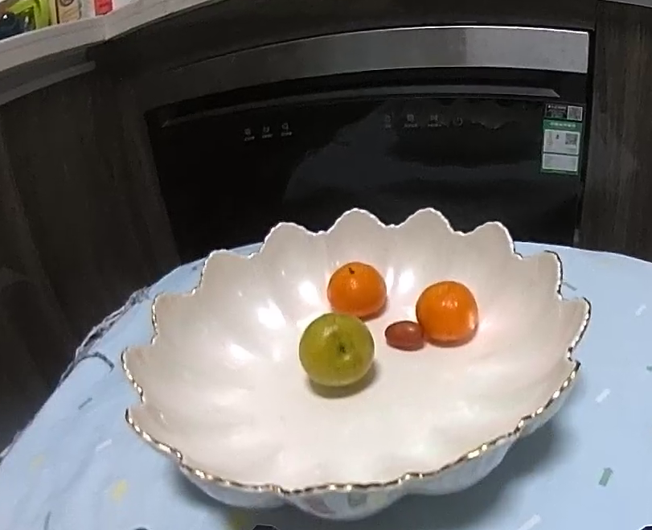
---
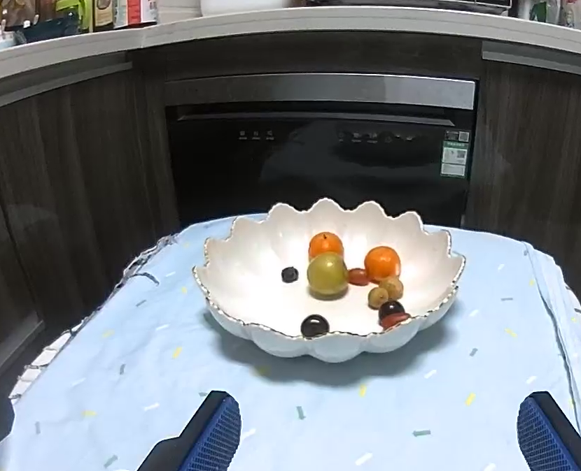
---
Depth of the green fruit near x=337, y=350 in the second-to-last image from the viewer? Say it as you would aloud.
thirty centimetres

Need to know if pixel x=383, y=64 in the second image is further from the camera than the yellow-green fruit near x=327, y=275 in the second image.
yes

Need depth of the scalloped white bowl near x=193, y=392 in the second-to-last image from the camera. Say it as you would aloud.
thirty-two centimetres

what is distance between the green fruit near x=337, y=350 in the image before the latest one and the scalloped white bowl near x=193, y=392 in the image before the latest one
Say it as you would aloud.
ten centimetres

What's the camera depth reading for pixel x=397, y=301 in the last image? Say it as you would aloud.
forty-two centimetres

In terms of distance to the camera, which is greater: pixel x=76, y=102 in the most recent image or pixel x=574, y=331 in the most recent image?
pixel x=76, y=102 in the most recent image

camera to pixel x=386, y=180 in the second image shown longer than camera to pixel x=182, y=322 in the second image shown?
yes

